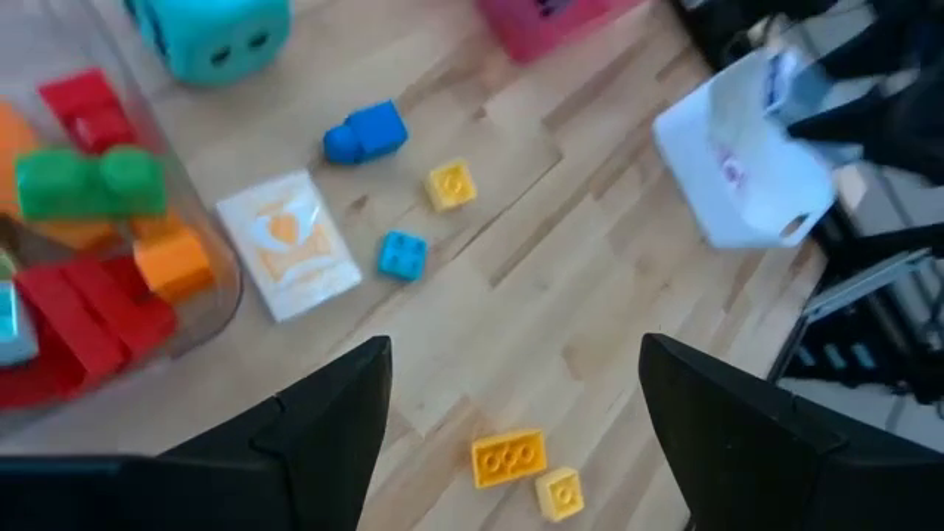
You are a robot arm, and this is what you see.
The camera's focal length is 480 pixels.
1. After a horizontal flip of the image, would the small teal block at column 401, row 263 sit on the left side of the small yellow block at column 558, row 484?
no
2. Would the orange block at column 171, row 258 lead if the orange block at column 171, row 258 and the small yellow block at column 558, row 484 got reeled in toward the camera together?
yes
3. If the small teal block at column 401, row 263 stays put and the orange block at column 171, row 258 is nudged sideways toward it, is the orange block at column 171, row 258 nudged left or right?
right
4. If the photo is cropped starting at the lower edge, would the orange block at column 171, row 258 be removed before the small yellow block at column 558, row 484?
no
5. If the orange block at column 171, row 258 were packed so it is in the same image column as the small yellow block at column 558, row 484, would that mean pushing it right?
yes
